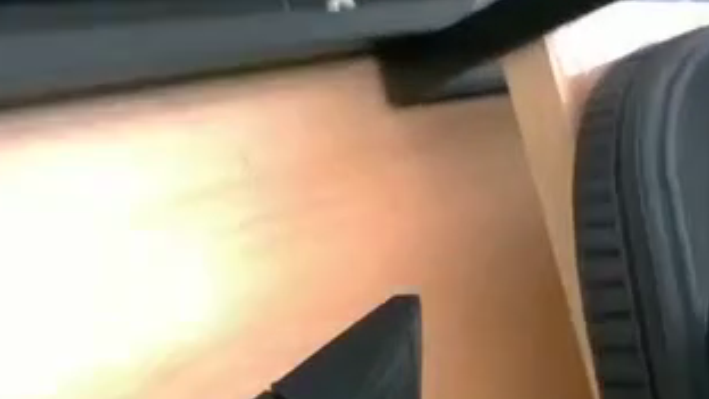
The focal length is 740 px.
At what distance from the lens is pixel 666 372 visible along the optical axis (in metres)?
0.102

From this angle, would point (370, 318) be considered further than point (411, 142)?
No

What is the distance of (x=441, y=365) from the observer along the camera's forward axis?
0.169 metres

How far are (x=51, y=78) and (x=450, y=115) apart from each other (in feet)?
0.325

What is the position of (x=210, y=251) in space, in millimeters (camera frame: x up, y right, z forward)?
(-10, -26, 145)

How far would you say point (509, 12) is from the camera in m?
0.139

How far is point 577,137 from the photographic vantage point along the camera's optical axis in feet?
0.423

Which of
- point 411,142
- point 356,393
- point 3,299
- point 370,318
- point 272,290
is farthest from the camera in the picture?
point 411,142

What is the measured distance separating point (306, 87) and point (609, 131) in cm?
7.0

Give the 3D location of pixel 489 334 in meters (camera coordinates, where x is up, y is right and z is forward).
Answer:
(-0.033, 0.033, 0.180)

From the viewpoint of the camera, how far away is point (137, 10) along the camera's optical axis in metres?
0.125

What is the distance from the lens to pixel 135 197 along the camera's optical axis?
139 mm

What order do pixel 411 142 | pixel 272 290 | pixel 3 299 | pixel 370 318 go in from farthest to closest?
pixel 411 142
pixel 272 290
pixel 3 299
pixel 370 318

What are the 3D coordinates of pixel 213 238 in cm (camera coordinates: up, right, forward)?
(-0.7, -2.5, 14.5)

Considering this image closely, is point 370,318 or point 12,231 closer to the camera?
point 370,318

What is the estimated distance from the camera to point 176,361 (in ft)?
0.448

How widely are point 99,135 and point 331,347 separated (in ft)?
0.228

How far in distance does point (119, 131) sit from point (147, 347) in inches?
1.50

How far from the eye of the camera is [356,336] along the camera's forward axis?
92 millimetres

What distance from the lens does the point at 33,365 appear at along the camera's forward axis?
12.4 centimetres

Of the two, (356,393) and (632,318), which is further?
(632,318)

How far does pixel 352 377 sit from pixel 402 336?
0.043ft
